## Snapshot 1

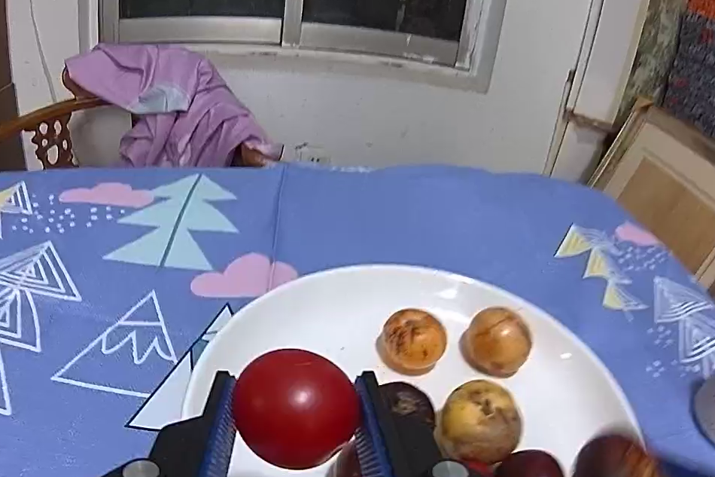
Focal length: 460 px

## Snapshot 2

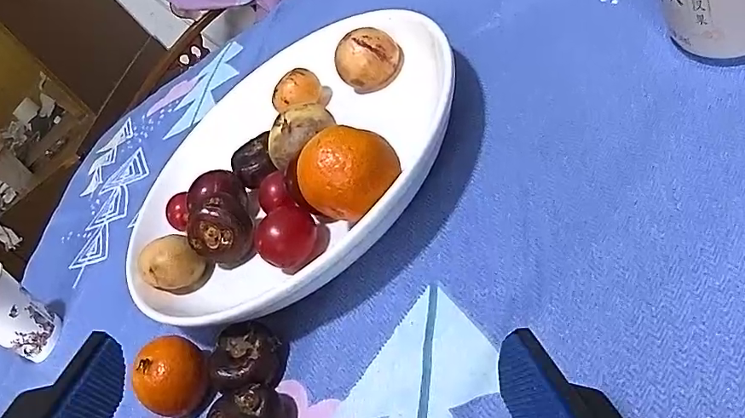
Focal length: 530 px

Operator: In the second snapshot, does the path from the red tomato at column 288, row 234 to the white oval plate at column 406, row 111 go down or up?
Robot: Up
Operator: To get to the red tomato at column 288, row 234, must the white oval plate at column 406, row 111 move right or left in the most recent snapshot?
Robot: Left
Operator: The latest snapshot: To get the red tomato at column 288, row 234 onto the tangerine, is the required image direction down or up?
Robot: Up
